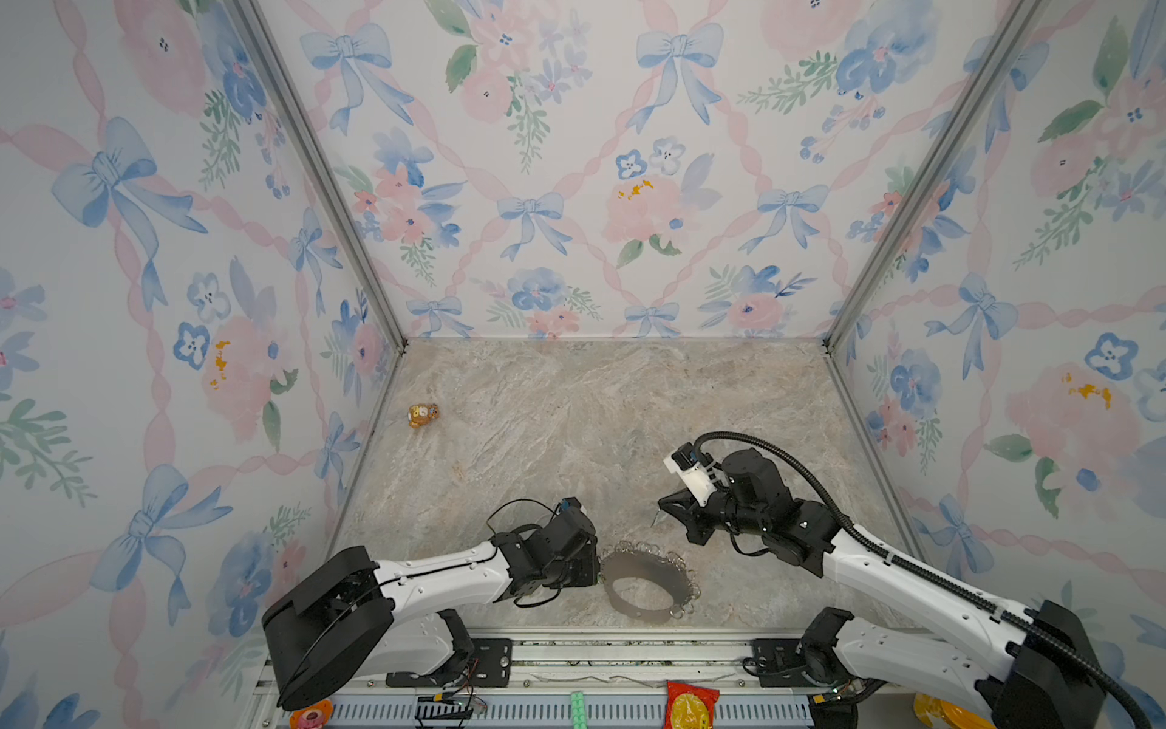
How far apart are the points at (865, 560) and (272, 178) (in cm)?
106.2
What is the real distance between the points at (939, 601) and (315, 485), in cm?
100.3
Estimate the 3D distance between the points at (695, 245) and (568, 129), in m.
0.380
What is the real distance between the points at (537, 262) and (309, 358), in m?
0.524
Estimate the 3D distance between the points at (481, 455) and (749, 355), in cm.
73.9
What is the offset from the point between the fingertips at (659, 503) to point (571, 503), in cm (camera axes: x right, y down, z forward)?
-15.3, 0.6, 2.7
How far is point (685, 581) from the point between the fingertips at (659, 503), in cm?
17.7
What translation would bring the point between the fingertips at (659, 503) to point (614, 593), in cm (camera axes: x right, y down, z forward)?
-7.4, 17.6, 4.8
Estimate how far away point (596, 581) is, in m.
0.744
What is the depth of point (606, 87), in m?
0.812
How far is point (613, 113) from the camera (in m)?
0.841
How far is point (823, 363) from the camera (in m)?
1.212
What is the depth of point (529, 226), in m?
1.011
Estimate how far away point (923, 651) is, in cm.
54.9
